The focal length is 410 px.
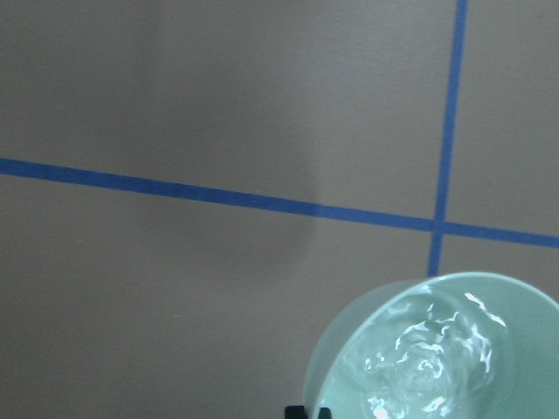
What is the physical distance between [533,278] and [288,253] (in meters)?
0.217

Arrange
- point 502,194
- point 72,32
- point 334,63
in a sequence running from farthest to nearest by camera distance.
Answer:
point 502,194, point 334,63, point 72,32

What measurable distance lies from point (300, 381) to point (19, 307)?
0.662 ft

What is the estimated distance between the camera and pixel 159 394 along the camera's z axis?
285 millimetres

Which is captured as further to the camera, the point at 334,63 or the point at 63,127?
the point at 334,63

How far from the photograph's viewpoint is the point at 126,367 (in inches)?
11.00

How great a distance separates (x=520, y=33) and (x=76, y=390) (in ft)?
1.405

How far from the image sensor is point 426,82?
0.311 metres

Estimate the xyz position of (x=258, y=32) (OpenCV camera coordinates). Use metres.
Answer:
(-0.015, -0.124, 0.282)

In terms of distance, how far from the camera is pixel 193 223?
28.2 cm

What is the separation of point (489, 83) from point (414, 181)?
3.98 inches

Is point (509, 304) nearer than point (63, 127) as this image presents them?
Yes

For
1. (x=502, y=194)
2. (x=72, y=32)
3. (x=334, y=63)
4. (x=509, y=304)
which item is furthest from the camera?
(x=502, y=194)

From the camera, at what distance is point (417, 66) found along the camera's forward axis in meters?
0.309

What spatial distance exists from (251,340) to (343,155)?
0.153 m

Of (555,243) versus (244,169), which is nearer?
(244,169)

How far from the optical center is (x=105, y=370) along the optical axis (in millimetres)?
277

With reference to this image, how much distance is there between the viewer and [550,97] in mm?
336

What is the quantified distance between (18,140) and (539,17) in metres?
0.401

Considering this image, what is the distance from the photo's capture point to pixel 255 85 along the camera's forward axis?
285mm

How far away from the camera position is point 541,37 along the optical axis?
331 mm

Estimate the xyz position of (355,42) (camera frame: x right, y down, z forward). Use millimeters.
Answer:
(55, -124, 297)

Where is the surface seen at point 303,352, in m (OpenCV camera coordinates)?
(0.018, 0.106, 0.306)
